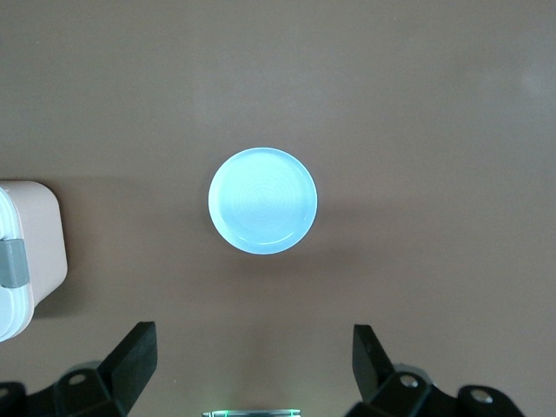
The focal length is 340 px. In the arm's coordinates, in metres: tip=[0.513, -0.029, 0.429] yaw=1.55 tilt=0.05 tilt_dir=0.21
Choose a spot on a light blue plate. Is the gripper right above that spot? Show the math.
Light blue plate: pixel (263, 191)
Going straight down, the gripper lands at: (268, 203)
Offset right in the image ≈ -0.008 m
Offset up in the image ≈ 0.020 m
Image right, in the arm's axes = (cos(yaw), sin(yaw)) = (cos(1.55), sin(1.55)) = (0.021, 1.000)
Image up, in the arm's axes = (-sin(yaw), cos(yaw)) = (-1.000, 0.021)
Move = offset right * image right + offset up * image up = -0.008 * (0.021, 1.000) + 0.020 * (-1.000, 0.021) = (-0.020, -0.008) m
New position = tip + move = (0.513, -0.029) + (-0.020, -0.008) = (0.493, -0.037) m
Distance to move = sqrt((-0.020)^2 + (-0.008)^2) = 0.022 m
Lined up (within 0.02 m)? 0.022 >= 0.02, so no
